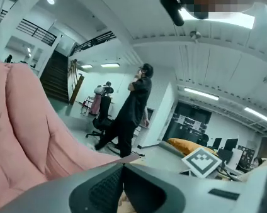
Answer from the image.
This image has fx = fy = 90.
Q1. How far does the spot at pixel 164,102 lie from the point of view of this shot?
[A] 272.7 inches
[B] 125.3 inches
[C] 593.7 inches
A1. [B] 125.3 inches

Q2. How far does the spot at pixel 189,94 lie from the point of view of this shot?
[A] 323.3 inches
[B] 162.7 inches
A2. [B] 162.7 inches

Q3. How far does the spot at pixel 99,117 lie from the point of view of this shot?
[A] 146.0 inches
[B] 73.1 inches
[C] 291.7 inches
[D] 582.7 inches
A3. [B] 73.1 inches

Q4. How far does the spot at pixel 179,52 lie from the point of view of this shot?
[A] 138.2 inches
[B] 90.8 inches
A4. [B] 90.8 inches

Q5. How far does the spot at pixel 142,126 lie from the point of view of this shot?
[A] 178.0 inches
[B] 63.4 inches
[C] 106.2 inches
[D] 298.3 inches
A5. [C] 106.2 inches

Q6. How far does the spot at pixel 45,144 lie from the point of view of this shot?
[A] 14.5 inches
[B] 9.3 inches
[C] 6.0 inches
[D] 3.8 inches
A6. [B] 9.3 inches

